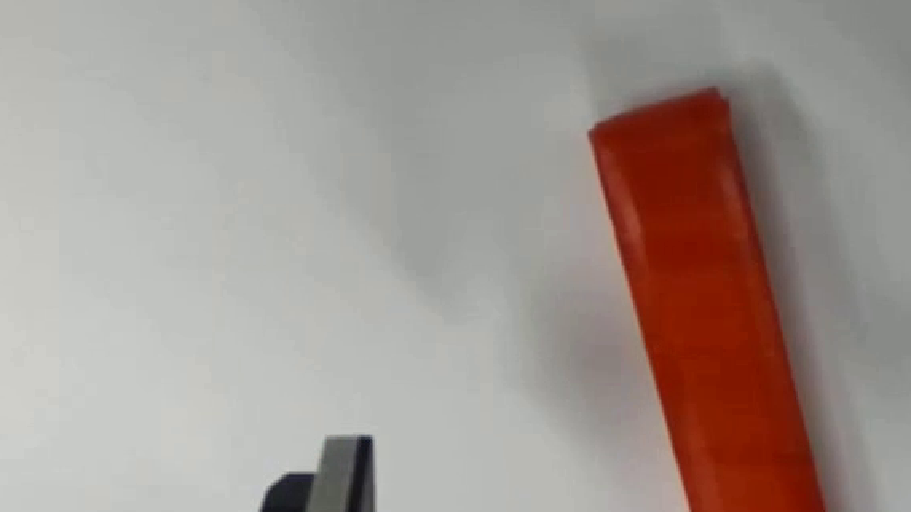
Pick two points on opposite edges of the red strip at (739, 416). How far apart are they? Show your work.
Real size ≈ 2.1 cm
Edges: (669, 434), (799, 402)
Size in pixels = √((799 − 669)² + (434 − 402)²) = 134 px
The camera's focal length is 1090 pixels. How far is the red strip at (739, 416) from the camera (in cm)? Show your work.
Distance = focal length × real size ÷ size in pixels = 1090 × 2.1 ÷ 134 = 17.1 cm
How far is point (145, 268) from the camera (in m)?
0.196
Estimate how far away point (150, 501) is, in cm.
20.4
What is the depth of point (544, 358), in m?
0.186
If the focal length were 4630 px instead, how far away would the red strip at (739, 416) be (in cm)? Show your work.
Distance = focal length × real size ÷ size in pixels = 4630 × 2.1 ÷ 134 = 72.6 cm
